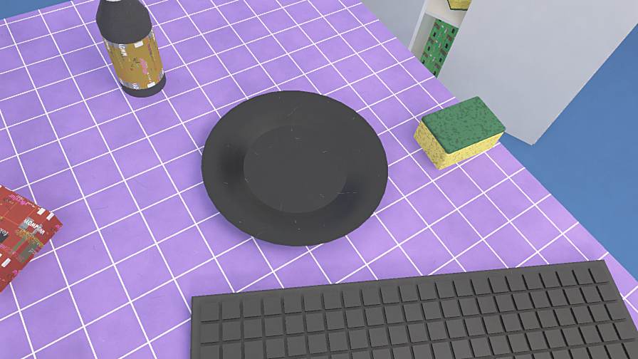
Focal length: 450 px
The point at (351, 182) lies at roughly 0.514 m from the camera.
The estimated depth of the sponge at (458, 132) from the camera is 0.526 m.
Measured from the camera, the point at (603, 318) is 0.448 m away.
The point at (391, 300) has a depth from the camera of 0.435 m.
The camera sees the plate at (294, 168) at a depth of 0.519 m.
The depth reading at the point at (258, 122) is 0.542 m.
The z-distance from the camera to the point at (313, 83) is 0.597 m.
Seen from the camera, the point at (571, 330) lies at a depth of 0.438 m.
